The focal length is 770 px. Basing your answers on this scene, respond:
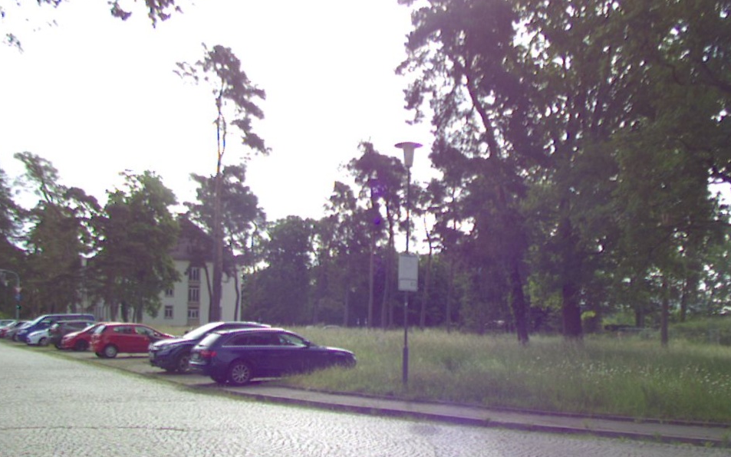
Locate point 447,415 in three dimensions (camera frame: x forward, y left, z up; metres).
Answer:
(13.51, -1.48, -3.25)

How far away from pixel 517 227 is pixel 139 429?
3188cm

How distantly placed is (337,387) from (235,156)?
43.0 meters

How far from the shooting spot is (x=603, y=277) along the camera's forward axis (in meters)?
45.8

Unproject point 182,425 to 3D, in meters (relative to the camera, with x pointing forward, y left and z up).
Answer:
(11.17, 2.70, -2.85)

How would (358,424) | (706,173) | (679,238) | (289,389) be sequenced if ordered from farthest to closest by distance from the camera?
1. (679,238)
2. (706,173)
3. (289,389)
4. (358,424)

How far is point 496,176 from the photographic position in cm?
3782

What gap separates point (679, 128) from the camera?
74.3 feet

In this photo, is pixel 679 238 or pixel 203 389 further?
pixel 679 238

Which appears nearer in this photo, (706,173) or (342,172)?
(706,173)

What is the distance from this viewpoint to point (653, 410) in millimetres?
13025

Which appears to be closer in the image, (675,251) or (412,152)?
(412,152)

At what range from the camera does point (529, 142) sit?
3890 centimetres

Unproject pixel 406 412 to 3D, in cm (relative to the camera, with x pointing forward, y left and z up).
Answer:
(1376, -76, -326)

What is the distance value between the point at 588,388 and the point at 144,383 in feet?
42.2

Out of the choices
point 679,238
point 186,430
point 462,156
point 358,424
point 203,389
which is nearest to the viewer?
point 186,430

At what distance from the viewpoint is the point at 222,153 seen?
191ft

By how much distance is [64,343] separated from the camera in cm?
3886

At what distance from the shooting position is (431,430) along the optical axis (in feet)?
38.6

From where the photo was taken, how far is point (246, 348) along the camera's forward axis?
1960 cm

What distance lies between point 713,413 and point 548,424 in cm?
282

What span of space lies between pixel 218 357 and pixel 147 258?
59.7m

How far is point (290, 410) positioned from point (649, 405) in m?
6.51
